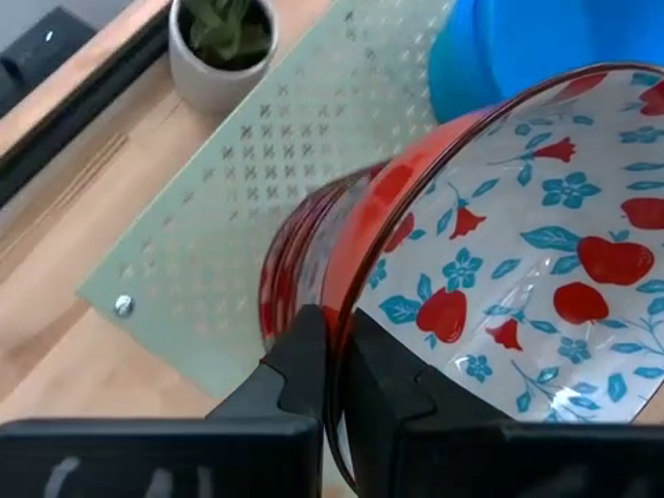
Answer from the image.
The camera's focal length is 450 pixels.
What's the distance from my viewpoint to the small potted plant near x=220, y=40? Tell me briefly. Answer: About 29.5 cm.
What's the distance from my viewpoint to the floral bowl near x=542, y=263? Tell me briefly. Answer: About 16.5 cm.
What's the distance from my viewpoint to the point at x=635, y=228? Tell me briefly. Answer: About 15.6 cm.
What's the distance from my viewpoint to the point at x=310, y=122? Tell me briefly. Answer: About 25.4 cm.
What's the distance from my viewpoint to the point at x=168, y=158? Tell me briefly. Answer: About 35.4 cm.
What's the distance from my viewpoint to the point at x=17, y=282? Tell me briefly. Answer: About 31.1 cm.
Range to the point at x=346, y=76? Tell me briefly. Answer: Around 26.4 cm.
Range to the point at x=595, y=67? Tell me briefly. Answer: Approximately 10.9 cm.
